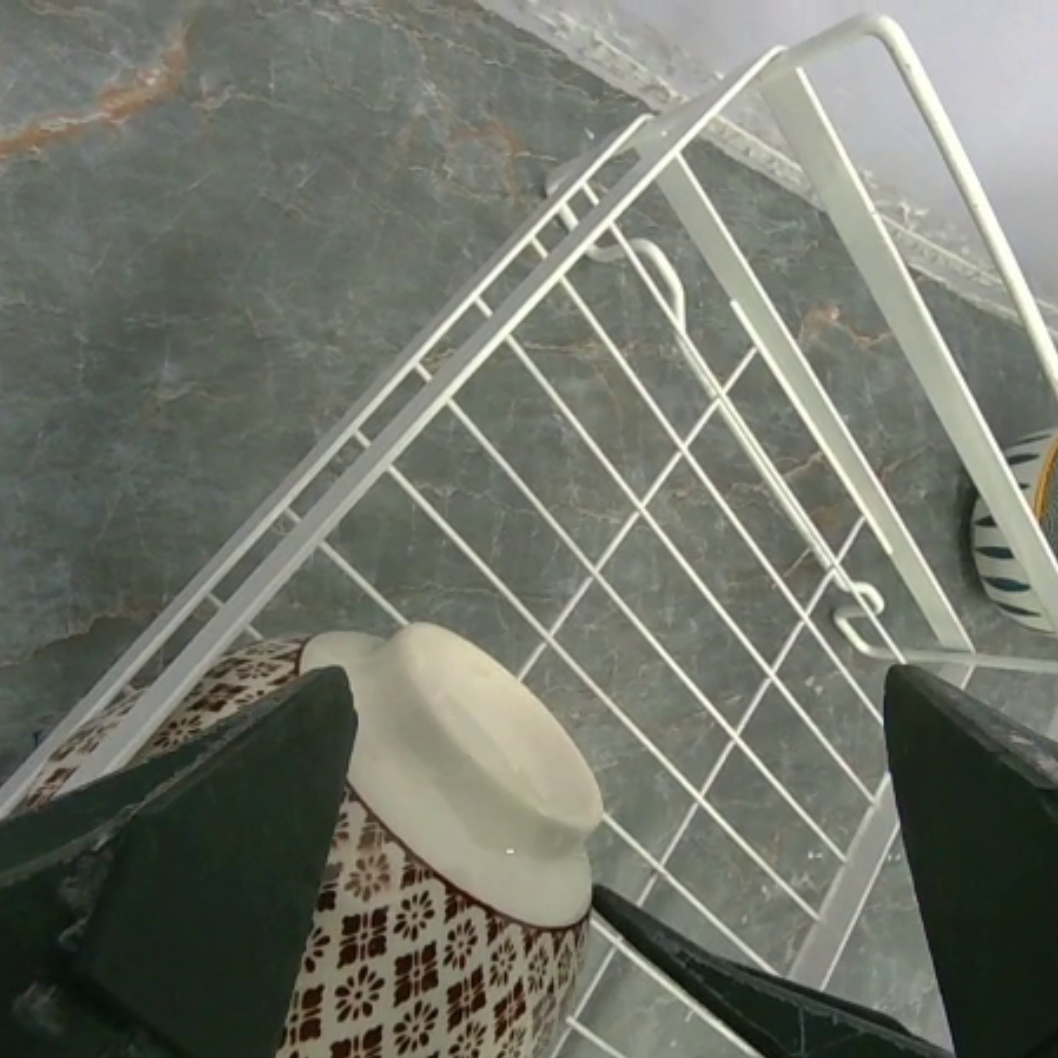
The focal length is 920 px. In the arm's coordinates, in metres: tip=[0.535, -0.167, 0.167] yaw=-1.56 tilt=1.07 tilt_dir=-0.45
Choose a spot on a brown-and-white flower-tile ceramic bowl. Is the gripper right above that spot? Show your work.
Brown-and-white flower-tile ceramic bowl: pixel (448, 941)
Spot straight below the gripper: (485, 667)
Gap right in the image ≈ -0.019 m
Gap up in the image ≈ -0.043 m
Image right, in the arm's axes = (cos(yaw), sin(yaw)) = (cos(-1.56), sin(-1.56)) = (0.011, -1.000)
Image up, in the arm's axes = (-sin(yaw), cos(yaw)) = (1.000, 0.011)
Move = gap right · image right + gap up · image up = -0.019 · (0.011, -1.000) + (-0.043) · (1.000, 0.011) = (-0.043, 0.019) m
Target = tip + move = (0.535, -0.167) + (-0.043, 0.019) = (0.492, -0.148) m
Length of the move = √((-0.043)² + 0.019²) = 0.047 m
Lined up (within 0.02 m)? 0.047 ≥ 0.02, so no
